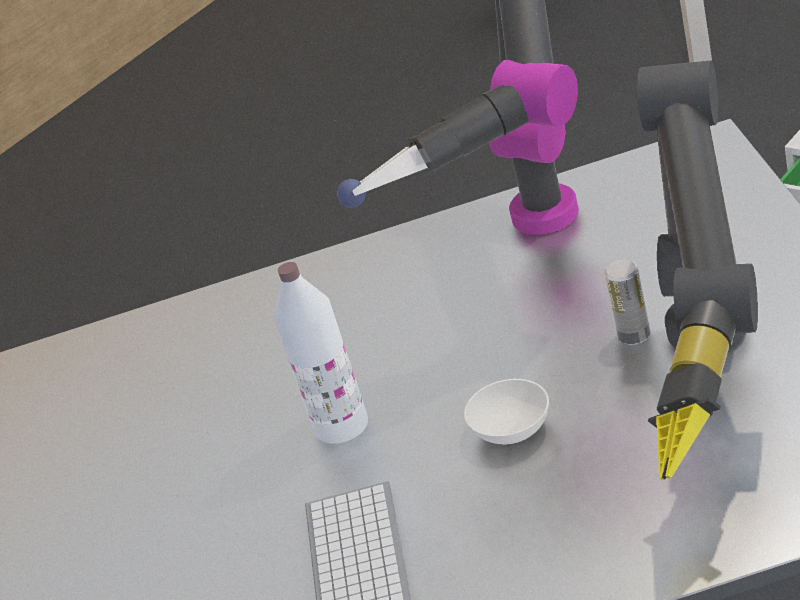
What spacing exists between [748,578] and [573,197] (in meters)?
0.933

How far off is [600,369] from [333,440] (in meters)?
0.430

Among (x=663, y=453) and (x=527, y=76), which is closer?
(x=663, y=453)

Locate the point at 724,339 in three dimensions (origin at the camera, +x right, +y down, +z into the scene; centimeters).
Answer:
(43.9, 5.3, 221.1)

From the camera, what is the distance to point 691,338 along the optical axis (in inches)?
86.78

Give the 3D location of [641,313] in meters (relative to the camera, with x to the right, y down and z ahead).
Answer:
(0.375, 0.021, 2.541)

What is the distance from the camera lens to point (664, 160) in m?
2.364

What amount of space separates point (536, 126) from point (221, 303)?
2.150ft

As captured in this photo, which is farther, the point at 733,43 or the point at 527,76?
the point at 733,43

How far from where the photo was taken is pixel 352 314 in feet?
9.259

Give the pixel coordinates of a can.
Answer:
[627, 302]

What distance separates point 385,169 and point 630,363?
0.493 meters

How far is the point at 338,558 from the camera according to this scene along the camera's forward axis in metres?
2.323

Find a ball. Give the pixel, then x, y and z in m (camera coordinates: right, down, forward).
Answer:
(348,193), at (-0.076, -0.158, 2.424)

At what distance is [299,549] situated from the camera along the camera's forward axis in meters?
2.383

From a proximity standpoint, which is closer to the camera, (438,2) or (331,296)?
(331,296)

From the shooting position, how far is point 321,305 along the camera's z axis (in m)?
2.433

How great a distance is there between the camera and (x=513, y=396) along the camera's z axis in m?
2.512

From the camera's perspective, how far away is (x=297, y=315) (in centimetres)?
241.9
